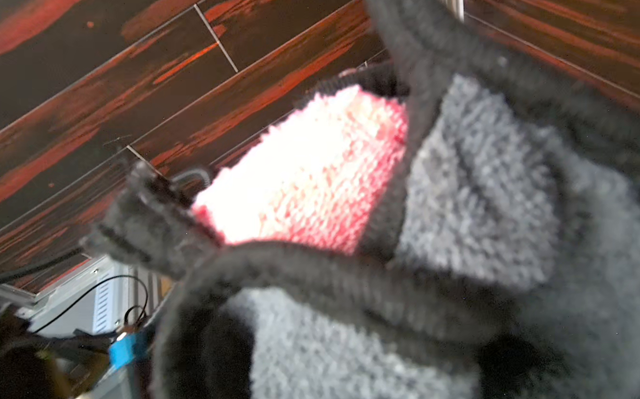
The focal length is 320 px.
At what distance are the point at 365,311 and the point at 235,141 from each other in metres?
0.66

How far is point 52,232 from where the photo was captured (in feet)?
2.12

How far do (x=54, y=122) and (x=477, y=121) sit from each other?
2.149ft

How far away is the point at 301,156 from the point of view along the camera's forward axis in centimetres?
6.5

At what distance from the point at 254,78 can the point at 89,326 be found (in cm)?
50.6

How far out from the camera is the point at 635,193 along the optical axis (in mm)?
51

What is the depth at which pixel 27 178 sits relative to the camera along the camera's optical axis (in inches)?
22.46

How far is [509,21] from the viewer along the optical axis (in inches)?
20.86

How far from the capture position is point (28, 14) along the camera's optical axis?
45.0 cm

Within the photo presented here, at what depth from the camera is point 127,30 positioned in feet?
1.63

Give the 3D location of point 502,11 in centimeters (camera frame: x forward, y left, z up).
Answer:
(53.3, -30.9, 29.6)

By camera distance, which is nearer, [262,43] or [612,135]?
[612,135]

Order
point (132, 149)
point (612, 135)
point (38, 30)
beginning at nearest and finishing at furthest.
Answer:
point (612, 135), point (38, 30), point (132, 149)

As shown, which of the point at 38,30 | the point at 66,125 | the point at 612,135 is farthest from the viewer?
the point at 66,125

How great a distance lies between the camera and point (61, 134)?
54.7 centimetres

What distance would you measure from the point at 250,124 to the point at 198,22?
185mm

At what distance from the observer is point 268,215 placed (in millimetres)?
63

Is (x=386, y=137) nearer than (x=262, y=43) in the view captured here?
Yes

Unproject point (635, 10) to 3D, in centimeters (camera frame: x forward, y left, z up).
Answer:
(34.4, -35.6, 19.9)

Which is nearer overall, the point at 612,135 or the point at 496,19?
the point at 612,135

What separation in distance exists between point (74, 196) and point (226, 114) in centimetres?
30.4

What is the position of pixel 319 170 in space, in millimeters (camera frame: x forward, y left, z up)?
(63, 0, 5)

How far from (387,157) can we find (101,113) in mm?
621
